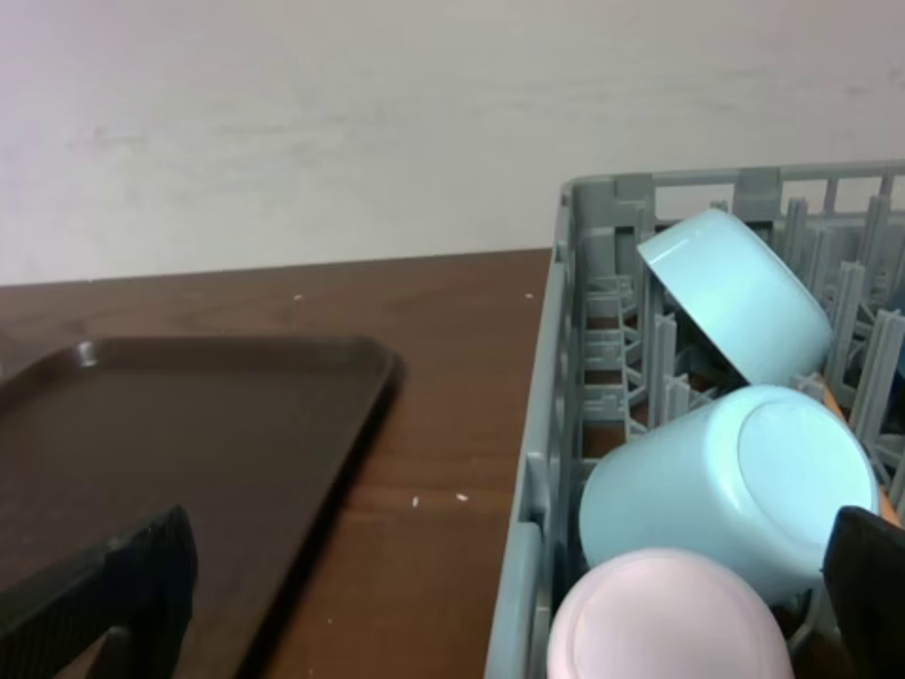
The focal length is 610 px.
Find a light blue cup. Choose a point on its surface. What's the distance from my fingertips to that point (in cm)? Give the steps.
Where the fingertips would meet: pixel (517, 561), depth ≈ 9.5 cm
Light blue cup: pixel (726, 489), depth ≈ 16.9 cm
Forward = object depth - fingertip depth = 16.9 - 9.5 = 7.4 cm
Right of the fingertips ≈ 5.8 cm
Down from the fingertips ≈ 0.7 cm
Distance = √(forward² + right² + down²) = √(7.4² + 5.8² + 0.7²) = 9.4 cm
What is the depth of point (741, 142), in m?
0.560
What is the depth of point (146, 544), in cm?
8.2
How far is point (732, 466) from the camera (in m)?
0.171
